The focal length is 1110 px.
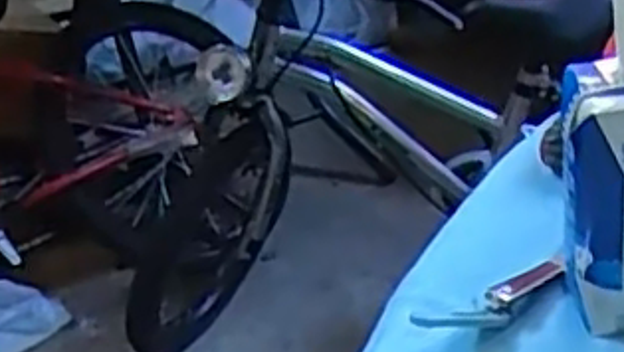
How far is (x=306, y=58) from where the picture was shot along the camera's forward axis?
1582 mm

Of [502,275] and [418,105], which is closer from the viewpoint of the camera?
[502,275]

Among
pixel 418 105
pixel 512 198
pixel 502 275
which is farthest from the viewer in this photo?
pixel 418 105

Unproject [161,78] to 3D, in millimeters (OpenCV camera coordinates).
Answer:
(-360, -236, 2685)

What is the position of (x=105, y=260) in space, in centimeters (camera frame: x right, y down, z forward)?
(-38.0, 15.6, 208.5)

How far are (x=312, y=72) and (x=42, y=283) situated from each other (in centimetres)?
74.4

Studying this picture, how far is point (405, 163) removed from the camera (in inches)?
68.17

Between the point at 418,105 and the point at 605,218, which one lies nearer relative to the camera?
the point at 605,218

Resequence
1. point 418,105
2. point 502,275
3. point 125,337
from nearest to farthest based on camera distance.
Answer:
point 502,275 → point 418,105 → point 125,337

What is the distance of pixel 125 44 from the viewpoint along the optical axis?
7.586 feet

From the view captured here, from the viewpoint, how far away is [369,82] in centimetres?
161.7

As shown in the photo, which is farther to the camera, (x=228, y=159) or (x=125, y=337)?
(x=125, y=337)

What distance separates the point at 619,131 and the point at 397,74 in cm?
121.0

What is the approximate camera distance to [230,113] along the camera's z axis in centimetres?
161.0

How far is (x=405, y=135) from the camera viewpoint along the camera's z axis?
5.570 ft

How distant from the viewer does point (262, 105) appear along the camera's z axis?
5.164 ft

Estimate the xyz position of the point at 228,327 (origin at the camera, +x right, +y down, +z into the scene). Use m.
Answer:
(-0.139, 0.255, 1.889)

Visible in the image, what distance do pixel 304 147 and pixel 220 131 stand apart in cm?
73.4

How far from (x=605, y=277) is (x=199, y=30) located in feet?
5.908

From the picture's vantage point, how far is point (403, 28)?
9.683ft

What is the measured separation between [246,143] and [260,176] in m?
0.057

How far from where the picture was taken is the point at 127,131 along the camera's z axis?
2.022 metres
